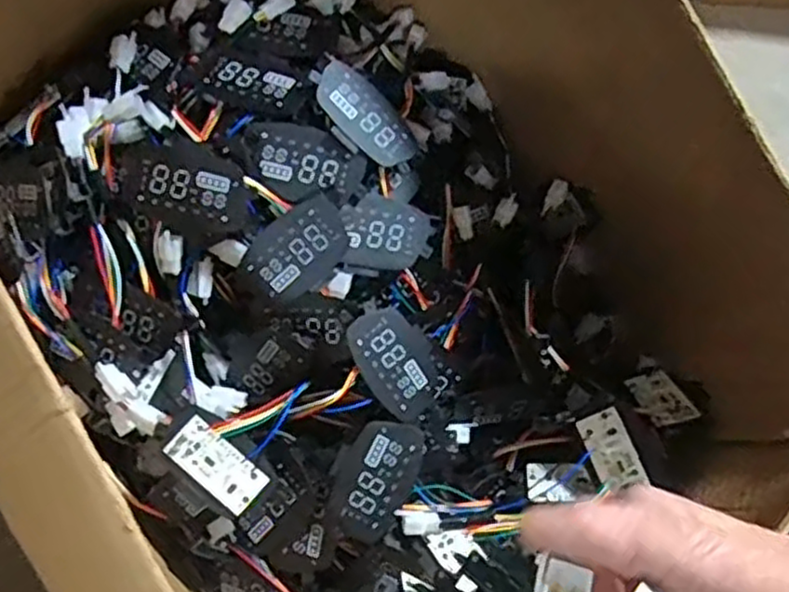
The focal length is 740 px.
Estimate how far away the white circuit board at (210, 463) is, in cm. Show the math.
Edge pixels: (172, 426), (255, 501)
Real size ≈ 9.3 cm
Size in the image = √((255 − 172)² + (501 − 426)²) = 112 px
Depth = focal length × real size / size in the image = 740 × 9.3 / 112 = 61.4 cm
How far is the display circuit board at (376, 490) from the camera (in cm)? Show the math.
Edge pixels: (400, 423), (349, 537)
Real size ≈ 10.9 cm
Size in the image = √((400 − 349)² + (537 − 423)²) = 125 px
Depth = focal length × real size / size in the image = 740 × 10.9 / 125 = 64.5 cm
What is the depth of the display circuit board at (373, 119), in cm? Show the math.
Edge pixels: (323, 69), (411, 158)
Real size ≈ 10.8 cm
Size in the image = √((411 − 323)² + (158 − 69)²) = 125 px
Depth = focal length × real size / size in the image = 740 × 10.8 / 125 = 63.9 cm
